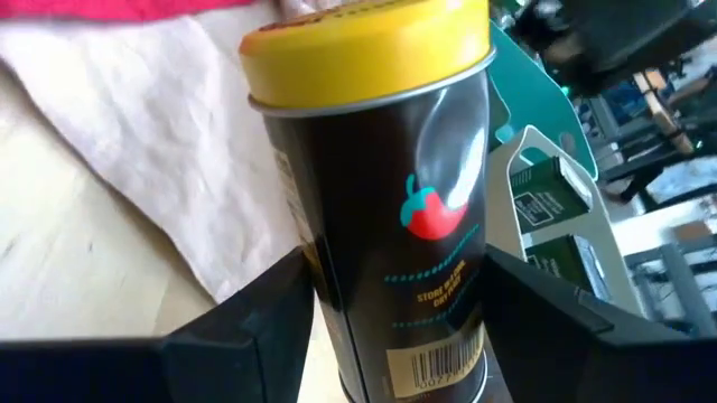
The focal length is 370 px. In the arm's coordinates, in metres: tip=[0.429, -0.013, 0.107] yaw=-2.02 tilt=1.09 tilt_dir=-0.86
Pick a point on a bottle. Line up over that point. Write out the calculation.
Bottle: pixel (385, 213)
Going straight down, the gripper lands at: (395, 263)
Error right in the image ≈ -0.031 m
Error up in the image ≈ -0.008 m (measured parallel to the ground, though from here the point appears above the landing spot)
Image right, in the arm's axes = (cos(yaw), sin(yaw)) = (cos(-2.02), sin(-2.02)) = (-0.434, -0.901)
Image up, in the arm's axes = (-sin(yaw), cos(yaw)) = (0.901, -0.434)
Move = error right × image right + error up × image up = -0.031 × (-0.434, -0.901) + (-0.008) × (0.901, -0.434) = (0.006, 0.031) m
Target = tip + move = (0.429, -0.013) + (0.006, 0.031) = (0.435, 0.018) m
Distance to move = √(0.006² + 0.031²) = 0.032 m
Already lined up (within 0.02 m)? 0.032 ≥ 0.02, so no
